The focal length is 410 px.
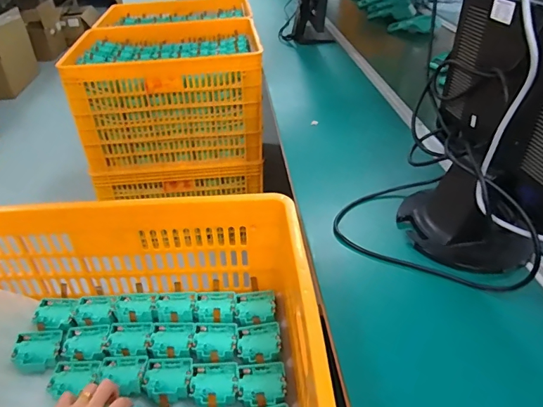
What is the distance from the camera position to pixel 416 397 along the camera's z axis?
0.55m

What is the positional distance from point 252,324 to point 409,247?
295 mm

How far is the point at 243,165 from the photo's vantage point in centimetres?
155.4

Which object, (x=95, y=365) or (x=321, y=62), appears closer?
(x=95, y=365)

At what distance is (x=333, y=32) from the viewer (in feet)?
5.16

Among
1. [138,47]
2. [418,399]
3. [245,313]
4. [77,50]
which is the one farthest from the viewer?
[138,47]

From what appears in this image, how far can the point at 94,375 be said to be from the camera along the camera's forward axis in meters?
0.65

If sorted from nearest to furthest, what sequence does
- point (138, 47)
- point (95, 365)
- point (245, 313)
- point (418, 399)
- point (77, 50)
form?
point (418, 399)
point (95, 365)
point (245, 313)
point (77, 50)
point (138, 47)

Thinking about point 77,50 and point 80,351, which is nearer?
point 80,351

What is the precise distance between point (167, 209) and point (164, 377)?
268 millimetres

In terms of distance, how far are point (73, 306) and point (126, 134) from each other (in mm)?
811

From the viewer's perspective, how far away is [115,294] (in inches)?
30.79

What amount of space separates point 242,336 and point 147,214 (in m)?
0.27

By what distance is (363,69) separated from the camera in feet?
4.35

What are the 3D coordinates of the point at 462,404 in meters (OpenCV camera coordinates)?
(0.224, 0.239, 0.521)

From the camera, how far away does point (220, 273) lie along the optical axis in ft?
2.54

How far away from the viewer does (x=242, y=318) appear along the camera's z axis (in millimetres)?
744

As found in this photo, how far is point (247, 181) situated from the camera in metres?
1.58

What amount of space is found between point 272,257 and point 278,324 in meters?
0.12

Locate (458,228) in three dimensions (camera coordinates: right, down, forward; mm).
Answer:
(282, 37, 663)

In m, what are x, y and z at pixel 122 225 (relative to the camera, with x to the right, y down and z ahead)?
(-0.264, 0.039, 0.703)

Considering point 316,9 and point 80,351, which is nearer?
point 80,351

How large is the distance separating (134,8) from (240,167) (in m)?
1.06
